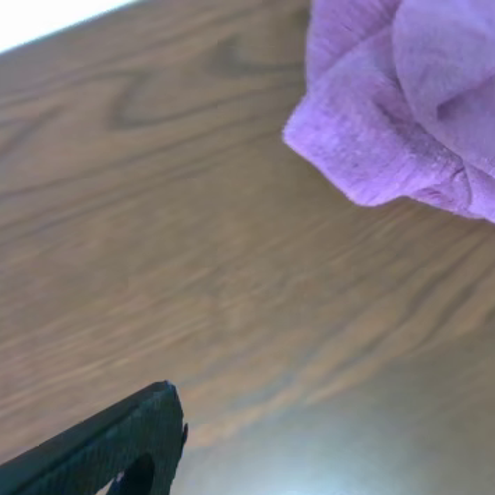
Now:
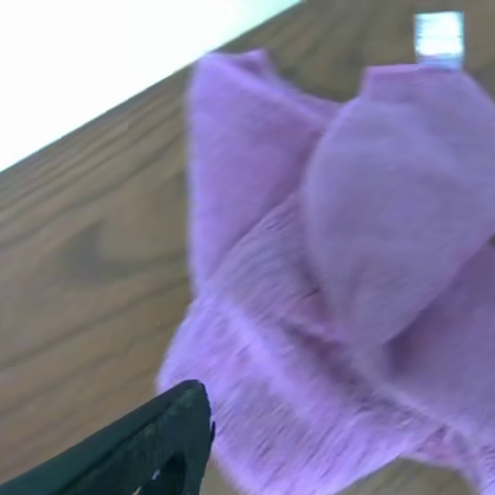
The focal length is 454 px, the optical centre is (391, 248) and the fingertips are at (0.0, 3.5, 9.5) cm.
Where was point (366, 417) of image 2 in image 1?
[413, 157]
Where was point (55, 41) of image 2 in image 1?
out of view
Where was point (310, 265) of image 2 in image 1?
[393, 69]
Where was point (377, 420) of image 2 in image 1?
[419, 160]
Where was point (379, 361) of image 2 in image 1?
[432, 112]
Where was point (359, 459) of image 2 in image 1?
[406, 178]
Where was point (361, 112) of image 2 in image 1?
out of view
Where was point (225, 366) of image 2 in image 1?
[330, 123]
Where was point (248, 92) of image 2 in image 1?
out of view
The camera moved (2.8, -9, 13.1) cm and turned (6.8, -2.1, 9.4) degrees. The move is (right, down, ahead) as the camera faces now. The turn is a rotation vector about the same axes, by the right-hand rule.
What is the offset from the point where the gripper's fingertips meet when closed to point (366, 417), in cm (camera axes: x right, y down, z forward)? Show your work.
Same point in image 1: (413, 157)
Lens distortion: small
Without the rotation = (413, 157) rotated by (-6.8, 2.1, -9.4) degrees = (419, 208)
Disparity in y = 208 − 417 = -209 px
Pixels from centre = 208 − 248 = -40 px
Depth = (focal length × move down − pixels from centre × move ahead) / disparity = (454 × (-9) − (-40) × 13.1) / (-209) = (-4086 − (-524)) / (-209) = -3562 / (-209) = 17.0 cm
Right of the camera = (x − centre x) × depth / focal length = (366 − 391) × 17.0 / 454 = -0.9 cm
Down from the camera = (y − centre y) × depth / focal length = (417 − 248) × 17.0 / 454 = 6.3 cm
From the fingertips = (right, down, depth) − fingertips = (-0.9, 6.3, 17.0) − (0.0, 3.5, 9.5) = (-0.9, 2.8, 7.5) cm
Between the fingers? no
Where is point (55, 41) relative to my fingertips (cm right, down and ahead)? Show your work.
Same point in image 1: out of view, so can't triangulate
Depth ≈ 23.7 cm
Right of the camera ≈ -17.8 cm
Down from the camera ≈ -11.0 cm
From the fingertips = (right, down, depth) − fingertips = (-17.8, -11.0, 23.7) − (0.0, 3.5, 9.5) = (-17.8, -14.5, 14.2) cm
Between the fingers? no
